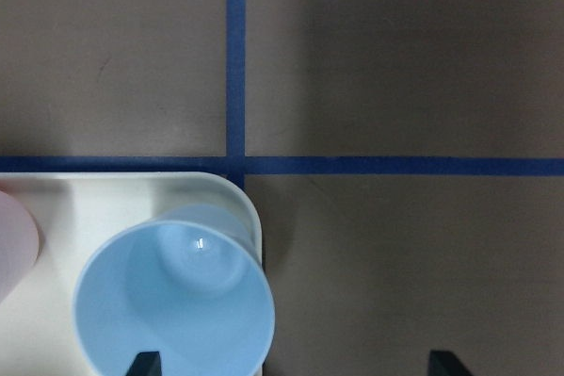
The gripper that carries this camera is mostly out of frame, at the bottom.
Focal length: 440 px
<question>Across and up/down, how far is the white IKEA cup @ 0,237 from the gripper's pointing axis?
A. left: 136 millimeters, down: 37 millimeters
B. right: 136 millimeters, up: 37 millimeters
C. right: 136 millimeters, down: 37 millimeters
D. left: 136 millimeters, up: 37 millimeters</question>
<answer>D</answer>
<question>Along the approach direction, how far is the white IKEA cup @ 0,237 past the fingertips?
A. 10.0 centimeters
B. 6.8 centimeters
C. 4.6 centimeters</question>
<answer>C</answer>
